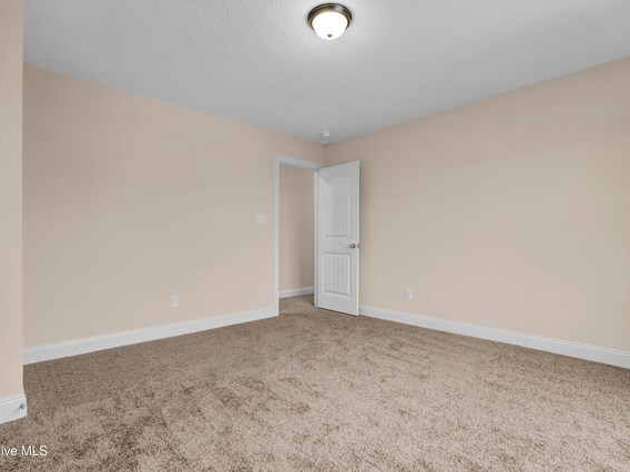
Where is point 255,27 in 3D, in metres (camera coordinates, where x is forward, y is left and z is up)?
(2.22, 0.40, 1.40)

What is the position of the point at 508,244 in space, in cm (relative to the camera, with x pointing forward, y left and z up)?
(336, -190, -8)

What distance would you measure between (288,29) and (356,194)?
8.26ft

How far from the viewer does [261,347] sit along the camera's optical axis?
3.17 metres

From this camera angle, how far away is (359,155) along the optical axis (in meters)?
4.67

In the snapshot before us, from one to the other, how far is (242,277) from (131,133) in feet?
6.50

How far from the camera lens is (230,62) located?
267 cm

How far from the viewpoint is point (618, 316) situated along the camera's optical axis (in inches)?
110

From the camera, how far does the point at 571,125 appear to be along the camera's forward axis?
9.84 feet

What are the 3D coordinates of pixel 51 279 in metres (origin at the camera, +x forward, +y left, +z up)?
(2.76, 2.25, -0.37)

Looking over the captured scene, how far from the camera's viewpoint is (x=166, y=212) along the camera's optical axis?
346cm

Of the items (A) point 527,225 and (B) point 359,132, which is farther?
(B) point 359,132

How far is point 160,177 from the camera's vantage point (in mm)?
3406

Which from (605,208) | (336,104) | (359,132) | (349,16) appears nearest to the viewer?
(349,16)

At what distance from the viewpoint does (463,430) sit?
6.00ft

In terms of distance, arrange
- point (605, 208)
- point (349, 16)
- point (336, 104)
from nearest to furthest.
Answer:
point (349, 16)
point (605, 208)
point (336, 104)

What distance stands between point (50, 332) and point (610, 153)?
4903mm

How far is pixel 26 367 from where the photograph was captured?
2558 mm

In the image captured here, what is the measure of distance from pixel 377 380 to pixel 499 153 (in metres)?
2.53

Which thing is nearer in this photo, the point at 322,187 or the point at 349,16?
the point at 349,16

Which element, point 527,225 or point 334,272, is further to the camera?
point 334,272

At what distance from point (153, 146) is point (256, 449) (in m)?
2.97

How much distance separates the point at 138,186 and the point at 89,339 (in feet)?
4.90
